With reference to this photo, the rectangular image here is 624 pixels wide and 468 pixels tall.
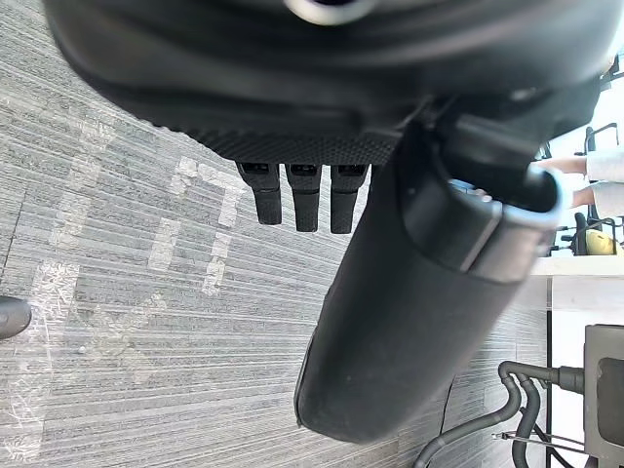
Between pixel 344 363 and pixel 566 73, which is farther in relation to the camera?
pixel 344 363

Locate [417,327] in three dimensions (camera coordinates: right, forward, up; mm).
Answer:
(17, 55, -15)

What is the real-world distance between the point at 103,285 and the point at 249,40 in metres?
0.639

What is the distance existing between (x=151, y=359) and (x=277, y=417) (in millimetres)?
384

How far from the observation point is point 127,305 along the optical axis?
0.558 m

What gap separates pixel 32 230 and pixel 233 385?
0.503 m

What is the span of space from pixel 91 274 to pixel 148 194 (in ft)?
0.595

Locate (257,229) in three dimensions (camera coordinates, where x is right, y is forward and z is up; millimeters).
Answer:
(-183, 774, 51)

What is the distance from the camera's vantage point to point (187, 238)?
64.1 cm

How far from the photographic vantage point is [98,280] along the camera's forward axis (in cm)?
52.5

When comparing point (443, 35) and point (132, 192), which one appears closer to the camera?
point (443, 35)

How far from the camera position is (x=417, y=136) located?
0.167 feet

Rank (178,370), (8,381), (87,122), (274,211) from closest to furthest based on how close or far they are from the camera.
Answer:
(274,211), (8,381), (87,122), (178,370)

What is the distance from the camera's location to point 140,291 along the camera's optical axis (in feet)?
1.890

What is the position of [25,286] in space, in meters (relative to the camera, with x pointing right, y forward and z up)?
(-0.475, 0.450, -0.059)

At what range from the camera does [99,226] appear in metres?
0.529

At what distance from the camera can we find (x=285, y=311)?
82.8 centimetres

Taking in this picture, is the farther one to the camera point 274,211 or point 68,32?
point 274,211

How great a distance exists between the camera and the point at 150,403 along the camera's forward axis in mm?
579

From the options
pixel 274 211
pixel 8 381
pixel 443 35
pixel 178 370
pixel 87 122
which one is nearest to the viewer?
pixel 443 35

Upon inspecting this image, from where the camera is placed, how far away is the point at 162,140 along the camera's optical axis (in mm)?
610

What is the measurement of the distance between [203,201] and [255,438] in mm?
608

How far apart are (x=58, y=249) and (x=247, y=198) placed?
38.6 centimetres
